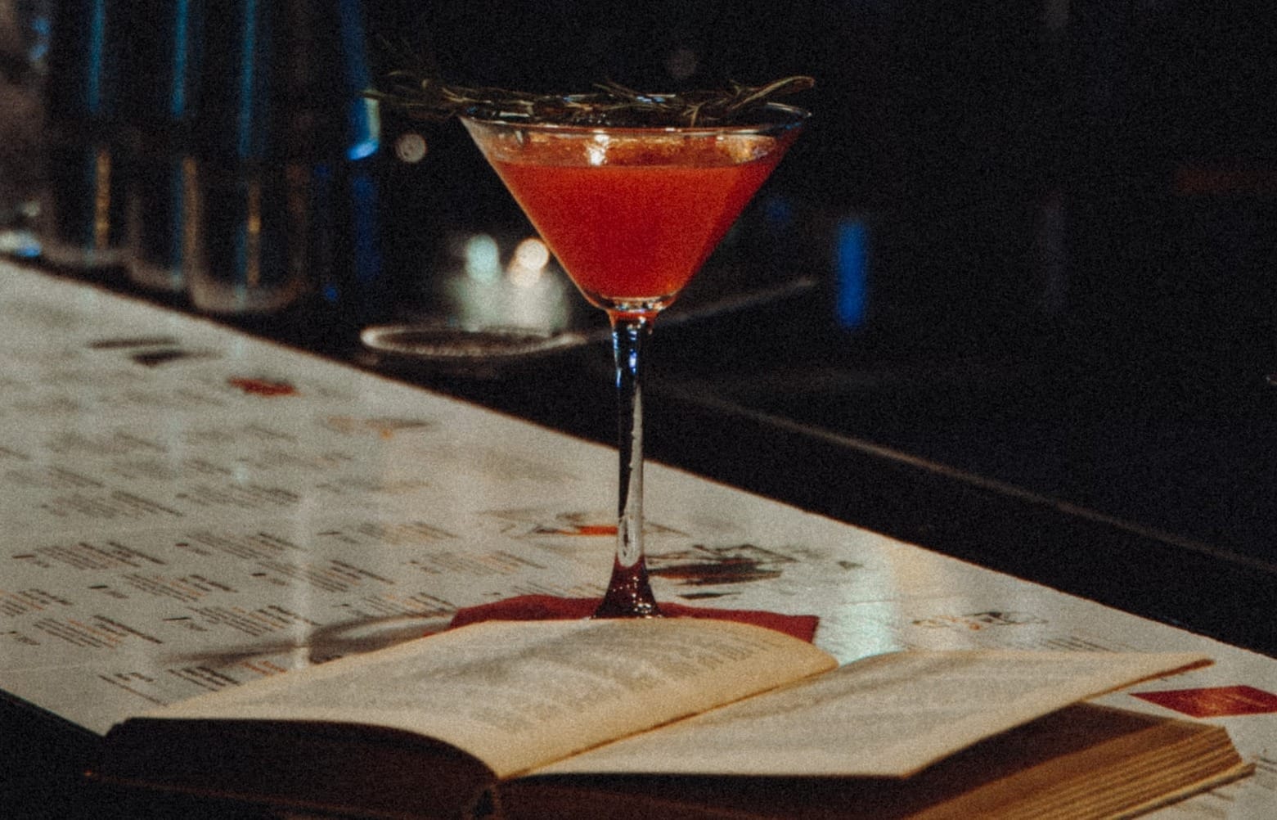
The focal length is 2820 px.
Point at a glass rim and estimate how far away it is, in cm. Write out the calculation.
Position in the image: (594, 128)
Opposite edges: (459, 115), (803, 123)
Span in pixels = √((803 − 459)² + (123 − 115)²) = 344 px
True span ≈ 11.3 cm
Depth = focal length × true span / span in pixels = 2820 × 11.3 / 344 = 92.6 cm
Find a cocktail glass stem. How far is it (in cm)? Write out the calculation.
Position in the image: (630, 482)
Opposite edges: (627, 617), (630, 313)
Span in pixels = √((630 − 627)² + (617 − 313)²) = 304 px
True span ≈ 10.3 cm
Depth = focal length × true span / span in pixels = 2820 × 10.3 / 304 = 95.5 cm
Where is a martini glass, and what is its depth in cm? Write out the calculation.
Position in the image: (634, 245)
Opposite edges: (626, 613), (634, 127)
Span in pixels = √((634 − 626)² + (613 − 127)²) = 486 px
True span ≈ 16.1 cm
Depth = focal length × true span / span in pixels = 2820 × 16.1 / 486 = 93.4 cm
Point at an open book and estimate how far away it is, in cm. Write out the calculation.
Position in the image: (674, 735)
Opposite edges: (111, 735), (1220, 735)
Span in pixels = 1220 − 111 = 1109 px
True span ≈ 31.3 cm
Depth = focal length × true span / span in pixels = 2820 × 31.3 / 1109 = 79.6 cm
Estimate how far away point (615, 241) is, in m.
0.94
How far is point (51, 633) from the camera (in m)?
0.95
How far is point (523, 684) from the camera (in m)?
0.81
